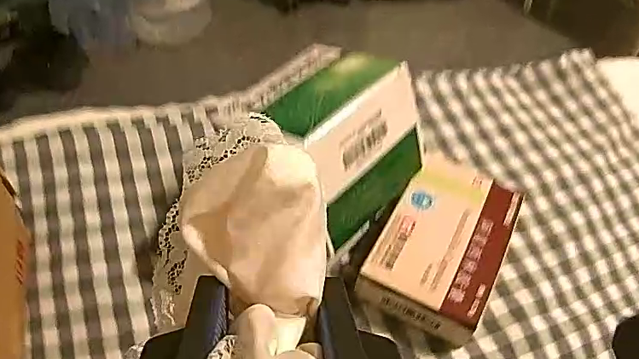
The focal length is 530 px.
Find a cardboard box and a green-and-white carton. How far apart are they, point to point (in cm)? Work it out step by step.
Cardboard box: at (432, 267), depth ~ 26.9 cm
Green-and-white carton: at (352, 112), depth ~ 25.9 cm
Gap in the image plane ~ 9.4 cm
Depth gap = 26.9 - 25.9 = 1.0 cm
Distance = sqrt(gap in the image plane**2 + depth gap**2) = sqrt(9.4**2 + 1.0**2) = 9.5 cm
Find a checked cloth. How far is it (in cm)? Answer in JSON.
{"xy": [608, 236], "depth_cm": 30.7}
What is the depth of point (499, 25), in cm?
157.6
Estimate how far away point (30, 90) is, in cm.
133.7
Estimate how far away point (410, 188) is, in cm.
30.5
